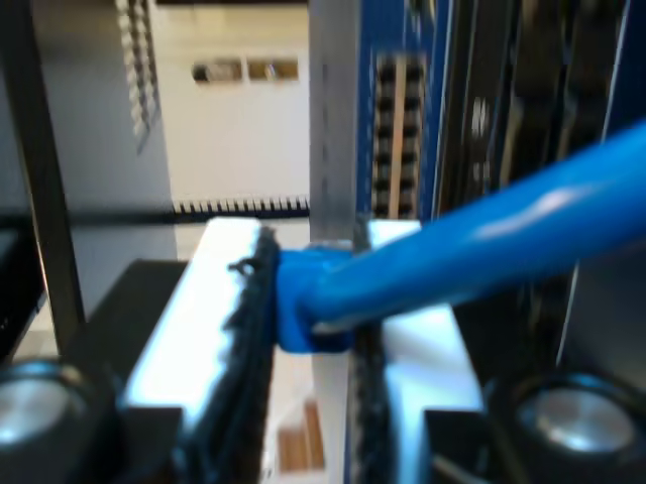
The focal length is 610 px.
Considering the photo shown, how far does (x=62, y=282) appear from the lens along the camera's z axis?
33.1cm

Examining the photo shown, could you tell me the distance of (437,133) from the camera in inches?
12.64

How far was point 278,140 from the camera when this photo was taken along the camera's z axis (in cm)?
265.4

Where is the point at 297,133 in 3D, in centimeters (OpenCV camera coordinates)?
(-14.4, -46.1, 266.2)

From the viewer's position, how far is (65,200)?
0.315 metres

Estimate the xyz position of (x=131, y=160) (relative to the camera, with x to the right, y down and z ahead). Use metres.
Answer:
(-0.160, -0.064, 0.496)

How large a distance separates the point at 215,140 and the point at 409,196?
2.409 metres

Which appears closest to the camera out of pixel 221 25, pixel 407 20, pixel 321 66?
pixel 407 20

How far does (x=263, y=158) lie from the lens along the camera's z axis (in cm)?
265.7

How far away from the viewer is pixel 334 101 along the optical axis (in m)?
0.379

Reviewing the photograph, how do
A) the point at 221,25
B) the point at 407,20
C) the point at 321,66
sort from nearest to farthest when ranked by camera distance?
the point at 407,20 < the point at 321,66 < the point at 221,25

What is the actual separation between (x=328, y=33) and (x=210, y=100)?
7.666 ft

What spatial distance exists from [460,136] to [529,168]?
4.2 cm

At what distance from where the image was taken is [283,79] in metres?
2.636

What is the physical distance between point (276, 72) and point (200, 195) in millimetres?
621

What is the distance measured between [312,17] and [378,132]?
17.6 cm

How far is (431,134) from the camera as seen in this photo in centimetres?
32.1

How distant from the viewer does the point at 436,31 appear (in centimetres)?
29.9

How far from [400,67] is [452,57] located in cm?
2.6

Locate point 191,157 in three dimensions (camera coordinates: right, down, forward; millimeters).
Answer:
(-599, -354, 2654)

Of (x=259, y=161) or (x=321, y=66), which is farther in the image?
(x=259, y=161)

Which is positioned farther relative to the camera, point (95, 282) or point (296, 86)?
point (296, 86)

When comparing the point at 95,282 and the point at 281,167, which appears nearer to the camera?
the point at 95,282
